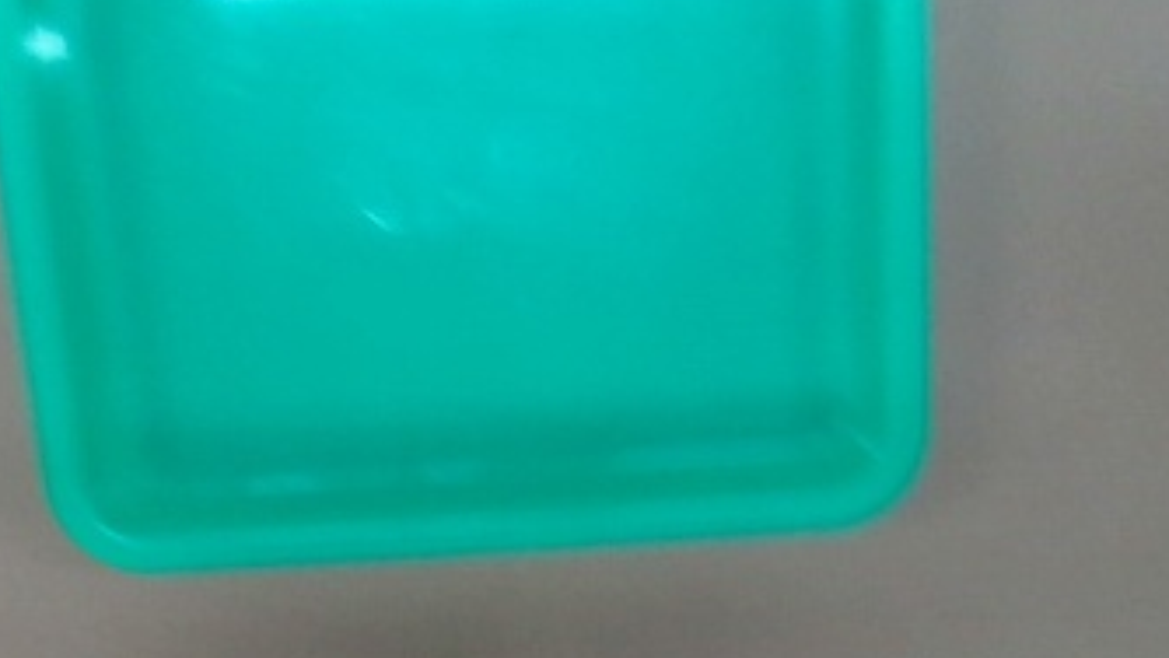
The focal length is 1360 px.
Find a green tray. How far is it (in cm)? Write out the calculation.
Pixel: (463, 155)
Opposite edges: (5, 218), (926, 141)
Apparent span = √((926 − 5)² + (218 − 141)²) = 924 px
Actual span ≈ 33.1 cm
Distance = focal length × actual span ÷ apparent span = 1360 × 33.1 ÷ 924 = 48.7 cm
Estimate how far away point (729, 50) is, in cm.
49.6
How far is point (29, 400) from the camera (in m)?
0.545
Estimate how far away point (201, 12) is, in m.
0.499
